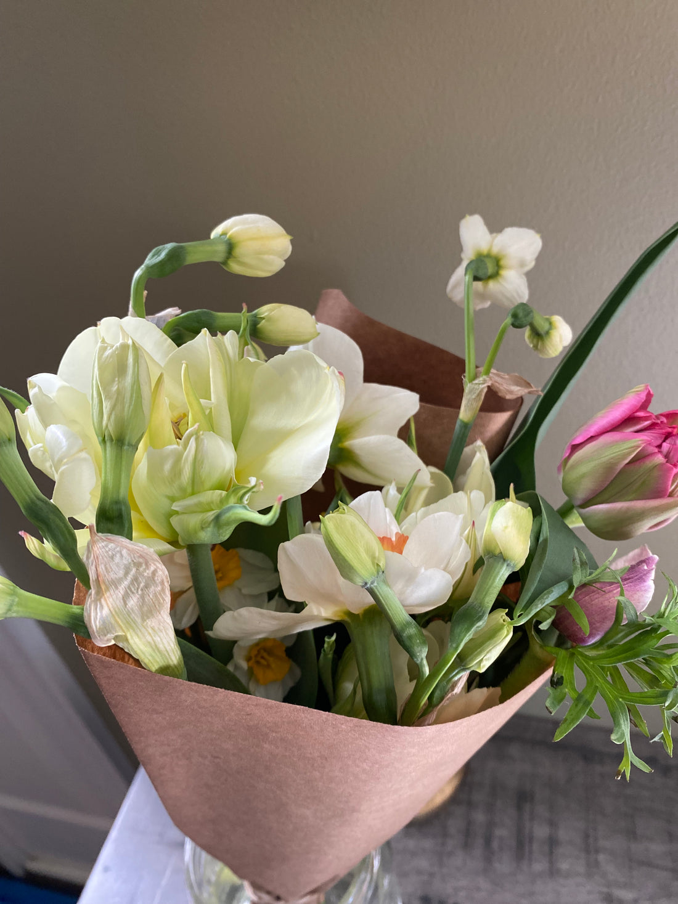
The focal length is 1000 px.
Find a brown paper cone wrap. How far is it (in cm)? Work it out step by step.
Pixel: (282, 772)
Edge pixels: (130, 743), (430, 797)
Span in the image = √((430 − 130)² + (797 − 743)²) = 305 px
Actual span ≈ 12.0 cm
Depth = focal length × actual span ÷ span in the image = 1000 × 12.0 ÷ 305 = 39.3 cm
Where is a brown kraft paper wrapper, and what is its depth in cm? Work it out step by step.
Pixel: (420, 379)
Edge pixels: (321, 296), (502, 447)
Span in the image = √((502 − 321)² + (447 − 296)²) = 236 px
Actual span ≈ 12.6 cm
Depth = focal length × actual span ÷ span in the image = 1000 × 12.6 ÷ 236 = 53.4 cm
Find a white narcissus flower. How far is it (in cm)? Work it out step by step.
Pixel: (340, 598)
Edge pixels: (215, 623), (461, 538)
Span in the image = √((461 − 215)² + (623 − 538)²) = 260 px
Actual span ≈ 9.5 cm
Depth = focal length × actual span ÷ span in the image = 1000 × 9.5 ÷ 260 = 36.5 cm
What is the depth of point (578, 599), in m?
0.398
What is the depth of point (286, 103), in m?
0.550
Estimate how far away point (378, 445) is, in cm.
41.7
